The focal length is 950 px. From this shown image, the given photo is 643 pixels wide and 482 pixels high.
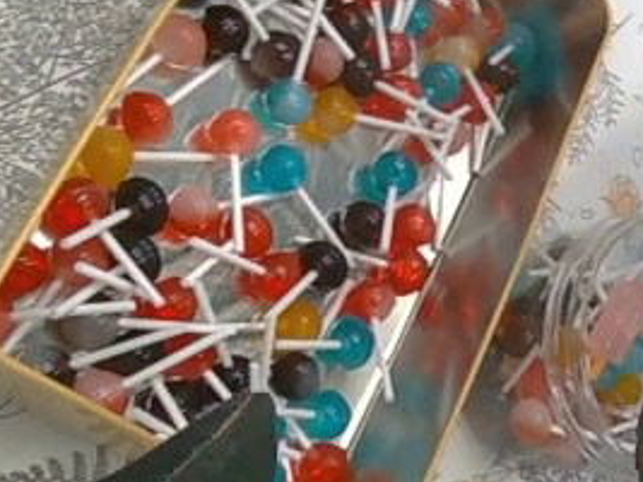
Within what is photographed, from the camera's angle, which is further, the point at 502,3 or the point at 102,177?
the point at 502,3

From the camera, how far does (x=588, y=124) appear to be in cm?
35.7

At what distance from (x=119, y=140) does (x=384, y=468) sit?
0.371 ft

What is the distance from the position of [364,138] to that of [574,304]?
0.291ft

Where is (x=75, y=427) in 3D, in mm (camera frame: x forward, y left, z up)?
(249, 62, -48)

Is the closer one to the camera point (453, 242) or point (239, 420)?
point (239, 420)

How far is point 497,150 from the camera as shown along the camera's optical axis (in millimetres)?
314

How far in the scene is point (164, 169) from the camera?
10.58 inches

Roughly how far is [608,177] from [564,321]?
8.1 centimetres

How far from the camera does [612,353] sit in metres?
0.308

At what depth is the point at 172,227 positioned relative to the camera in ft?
0.859

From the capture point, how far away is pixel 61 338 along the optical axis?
245mm

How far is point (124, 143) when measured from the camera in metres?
0.252

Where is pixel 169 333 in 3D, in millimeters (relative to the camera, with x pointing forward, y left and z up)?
(241, 37, -23)

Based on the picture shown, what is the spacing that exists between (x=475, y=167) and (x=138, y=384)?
135mm

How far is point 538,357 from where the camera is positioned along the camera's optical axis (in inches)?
11.59

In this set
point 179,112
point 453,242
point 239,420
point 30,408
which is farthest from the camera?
point 453,242

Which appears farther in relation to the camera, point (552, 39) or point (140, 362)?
point (552, 39)

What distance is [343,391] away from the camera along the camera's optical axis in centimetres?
28.4

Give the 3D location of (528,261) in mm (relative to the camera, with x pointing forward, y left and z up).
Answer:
(330, -74, -7)

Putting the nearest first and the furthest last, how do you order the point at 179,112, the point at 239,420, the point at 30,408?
the point at 239,420 → the point at 30,408 → the point at 179,112

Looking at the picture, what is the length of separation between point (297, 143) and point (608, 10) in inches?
4.23

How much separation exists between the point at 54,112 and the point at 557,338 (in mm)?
163
